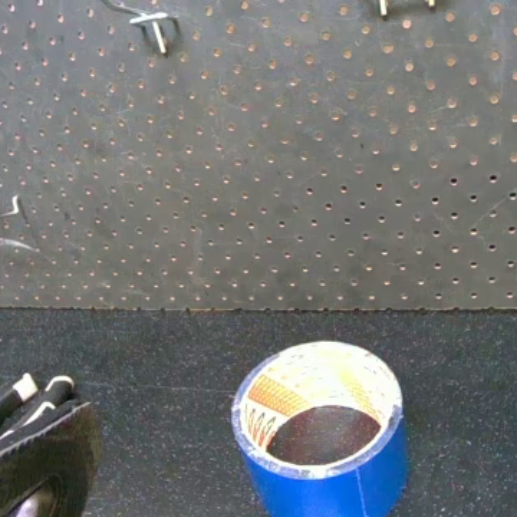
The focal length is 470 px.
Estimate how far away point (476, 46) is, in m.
0.280
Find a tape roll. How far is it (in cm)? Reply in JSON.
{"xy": [319, 394], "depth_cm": 29.7}
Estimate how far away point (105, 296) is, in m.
0.445
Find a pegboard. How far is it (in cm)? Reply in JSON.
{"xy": [471, 155], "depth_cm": 31.0}
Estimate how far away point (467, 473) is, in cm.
25.0
